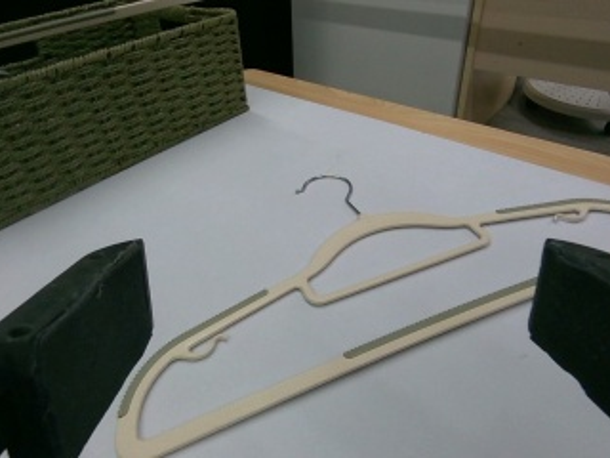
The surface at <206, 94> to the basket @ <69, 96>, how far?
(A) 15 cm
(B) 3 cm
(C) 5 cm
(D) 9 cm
A
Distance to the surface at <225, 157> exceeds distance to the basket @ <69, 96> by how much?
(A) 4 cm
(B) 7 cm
B
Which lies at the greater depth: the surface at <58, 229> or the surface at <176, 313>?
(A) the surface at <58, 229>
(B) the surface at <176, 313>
A
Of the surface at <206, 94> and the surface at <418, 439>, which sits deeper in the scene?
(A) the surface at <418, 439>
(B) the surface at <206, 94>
B
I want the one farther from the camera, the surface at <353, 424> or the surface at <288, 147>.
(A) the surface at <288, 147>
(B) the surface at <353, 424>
A
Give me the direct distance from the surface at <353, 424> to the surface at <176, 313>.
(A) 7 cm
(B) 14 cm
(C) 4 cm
B
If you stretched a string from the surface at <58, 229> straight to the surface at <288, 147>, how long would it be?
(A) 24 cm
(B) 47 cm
A
